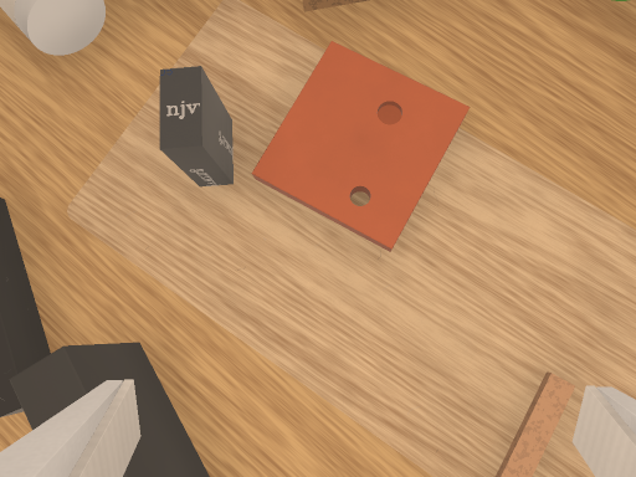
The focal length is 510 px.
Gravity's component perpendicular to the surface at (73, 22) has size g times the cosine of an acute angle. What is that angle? 90 deg
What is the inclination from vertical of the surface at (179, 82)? 90 deg
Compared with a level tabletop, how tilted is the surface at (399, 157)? 0 deg
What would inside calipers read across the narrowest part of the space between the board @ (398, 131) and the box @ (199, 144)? 1.5 centimetres
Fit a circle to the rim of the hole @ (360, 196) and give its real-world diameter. 1.4 centimetres
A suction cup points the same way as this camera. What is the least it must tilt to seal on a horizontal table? 11 deg
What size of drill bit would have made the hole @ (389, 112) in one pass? 1.7 centimetres
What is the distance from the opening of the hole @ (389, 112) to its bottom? 0.6 centimetres
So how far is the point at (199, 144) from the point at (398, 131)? 13.3 centimetres
